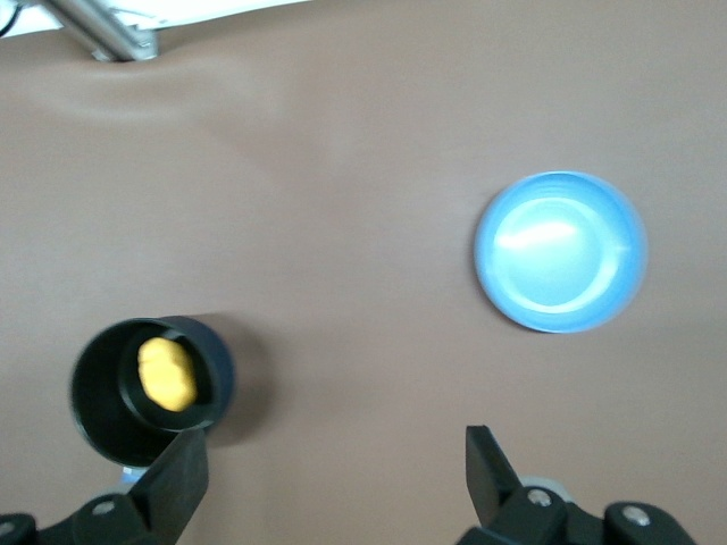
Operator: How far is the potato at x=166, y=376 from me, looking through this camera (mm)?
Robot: 527 mm.
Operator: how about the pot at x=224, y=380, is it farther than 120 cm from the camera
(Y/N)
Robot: N.
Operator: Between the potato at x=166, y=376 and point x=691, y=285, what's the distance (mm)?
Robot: 660 mm.
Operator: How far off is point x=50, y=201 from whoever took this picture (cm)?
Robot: 57.5 cm.
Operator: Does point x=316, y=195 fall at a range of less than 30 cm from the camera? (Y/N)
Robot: N.
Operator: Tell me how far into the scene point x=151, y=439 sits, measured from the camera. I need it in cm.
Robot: 52.9 cm.
